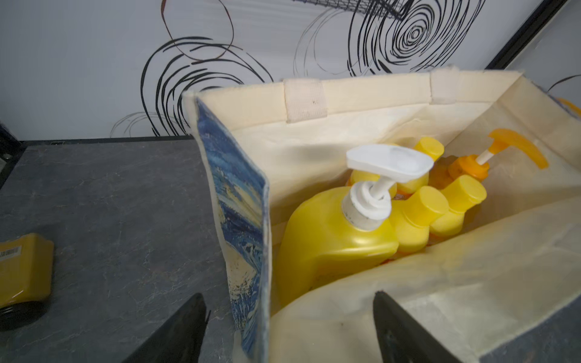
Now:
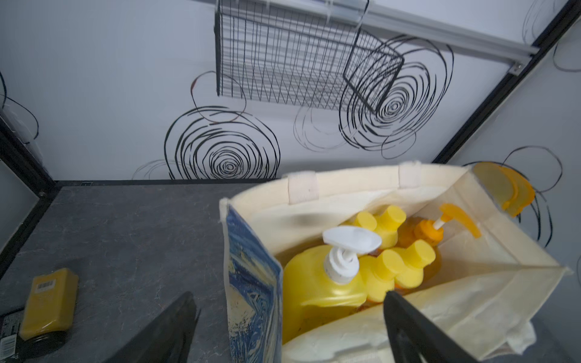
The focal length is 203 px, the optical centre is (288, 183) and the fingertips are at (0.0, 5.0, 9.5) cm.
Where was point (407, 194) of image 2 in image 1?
[441, 114]
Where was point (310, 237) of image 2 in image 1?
[319, 178]
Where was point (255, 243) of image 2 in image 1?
[238, 159]
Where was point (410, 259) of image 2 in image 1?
[452, 199]
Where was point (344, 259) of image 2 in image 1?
[372, 197]
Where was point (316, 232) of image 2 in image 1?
[325, 169]
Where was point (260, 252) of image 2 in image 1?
[245, 173]
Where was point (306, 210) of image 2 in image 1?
[310, 133]
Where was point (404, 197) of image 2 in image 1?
[437, 118]
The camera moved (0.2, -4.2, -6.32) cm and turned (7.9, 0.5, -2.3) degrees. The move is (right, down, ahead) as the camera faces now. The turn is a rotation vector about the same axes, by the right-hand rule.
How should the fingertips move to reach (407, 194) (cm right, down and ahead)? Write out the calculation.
Match in image 1: (441, 114)
Lens distortion: small, but non-square pixels can throw off triangulation
Depth ≈ 29.0 cm
Right of the camera = (x - centre x) × depth / focal length = (407 - 288) × 29.0 / 203 = 17.0 cm
Down from the camera = (y - centre y) × depth / focal length = (194 - 183) × 29.0 / 203 = 1.6 cm
From the fingertips = (right, down, depth) - fingertips = (17.0, 1.6, 29.0) - (0.0, 5.0, 9.5) = (17.0, -3.4, 19.5) cm
Would closing now pinch that exact spot? no
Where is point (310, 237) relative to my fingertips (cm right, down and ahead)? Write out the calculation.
Match in image 1: (319, 178)
Lens distortion: small, but non-square pixels can throw off triangulation
Depth ≈ 27.8 cm
Right of the camera ≈ 3.1 cm
Down from the camera ≈ 6.8 cm
From the fingertips = (right, down, depth) - fingertips = (3.1, 6.8, 27.8) - (0.0, 5.0, 9.5) = (3.1, 1.8, 18.3) cm
Would closing now pinch that exact spot? no
